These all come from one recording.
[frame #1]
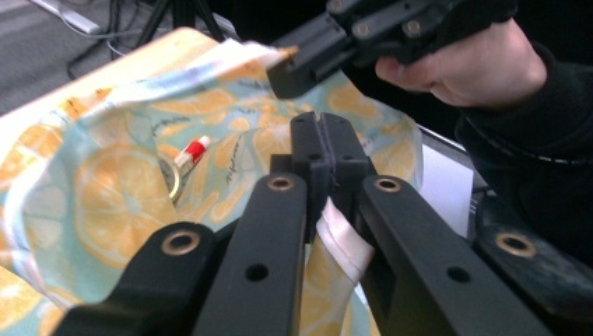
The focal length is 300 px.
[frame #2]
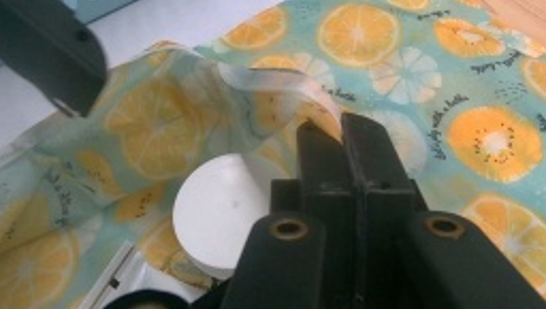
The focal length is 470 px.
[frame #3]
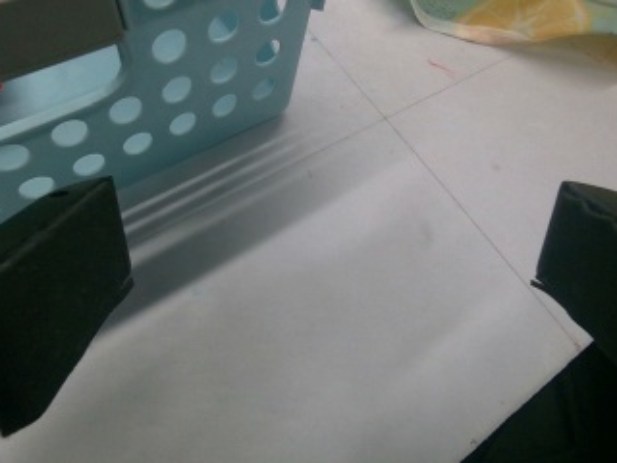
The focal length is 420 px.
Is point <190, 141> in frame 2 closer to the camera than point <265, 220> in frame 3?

no

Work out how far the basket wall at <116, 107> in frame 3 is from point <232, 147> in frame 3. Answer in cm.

5.2 cm

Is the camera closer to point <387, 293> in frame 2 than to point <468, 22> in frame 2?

yes

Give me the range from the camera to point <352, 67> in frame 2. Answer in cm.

28.0 cm

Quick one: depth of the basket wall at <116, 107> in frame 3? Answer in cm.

10.8 cm

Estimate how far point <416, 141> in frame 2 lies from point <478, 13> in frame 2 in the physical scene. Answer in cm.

12.1 cm

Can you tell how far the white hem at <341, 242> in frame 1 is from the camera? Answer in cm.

7.8 cm

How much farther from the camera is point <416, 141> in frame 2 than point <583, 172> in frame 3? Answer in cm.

7.3 cm

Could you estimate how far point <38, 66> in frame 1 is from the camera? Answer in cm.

121.1 cm

